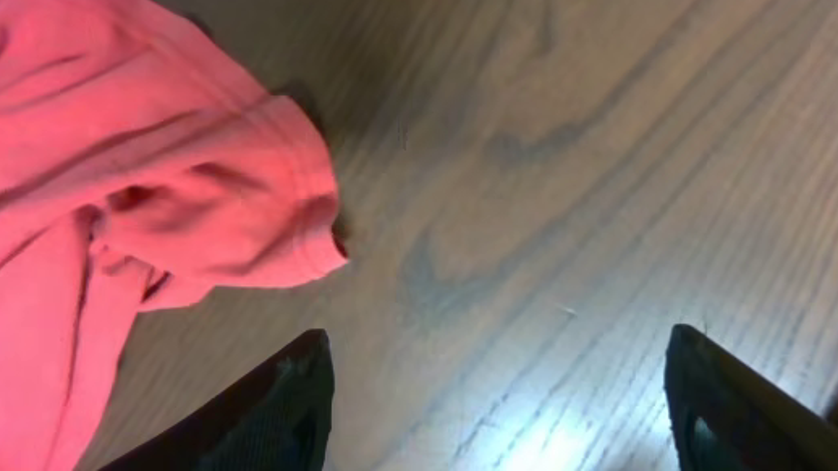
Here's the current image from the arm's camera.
1. My fingers vs the cloth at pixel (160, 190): how far apart, left to right?
Left by 14.4cm.
2. find the forward offset of the cloth from the fingertips along the gripper's axis
Approx. 12.8cm.
